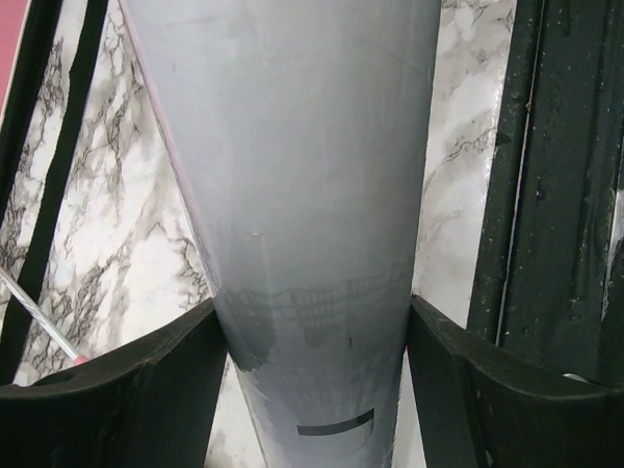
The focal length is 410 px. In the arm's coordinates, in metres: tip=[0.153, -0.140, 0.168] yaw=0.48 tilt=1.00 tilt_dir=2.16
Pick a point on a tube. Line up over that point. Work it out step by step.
Tube: at (292, 103)
Where the gripper would land: (318, 305)
Gap right in the image: about 0.013 m (measured parallel to the ground, though from here the point appears left of the landing spot)
Gap up in the image: about 0.036 m
Image right, in the arm's axes = (cos(yaw), sin(yaw)) = (cos(0.48), sin(0.48)) = (0.887, 0.462)
Image up, in the arm's axes = (-sin(yaw), cos(yaw)) = (-0.462, 0.887)
Move = gap right * image right + gap up * image up = 0.013 * (0.887, 0.462) + 0.036 * (-0.462, 0.887) = (-0.005, 0.038) m
Target = tip + move = (0.153, -0.140) + (-0.005, 0.038) = (0.148, -0.102) m
Length of the move = sqrt((-0.005)^2 + 0.038^2) = 0.038 m
Already lined up (within 0.02 m)? 0.038 >= 0.02, so no
